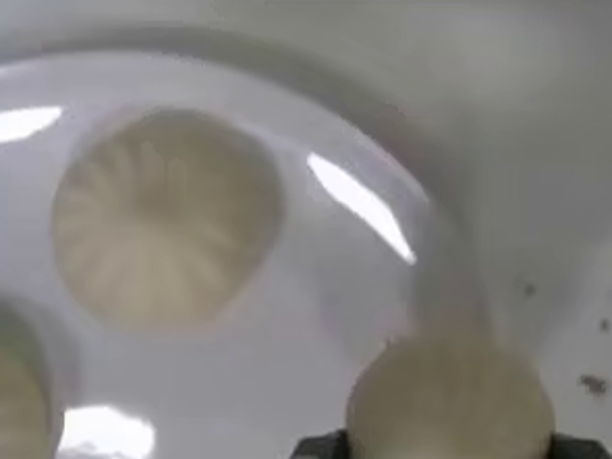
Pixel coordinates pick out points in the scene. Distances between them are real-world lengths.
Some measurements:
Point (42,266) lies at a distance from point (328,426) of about 14.4 cm.
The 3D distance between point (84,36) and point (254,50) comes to 7.5 cm.
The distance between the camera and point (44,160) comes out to 31.0 cm.
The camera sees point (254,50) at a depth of 33.8 cm.
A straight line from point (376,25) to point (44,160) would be 16.5 cm long.
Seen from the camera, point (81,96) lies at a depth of 31.4 cm.
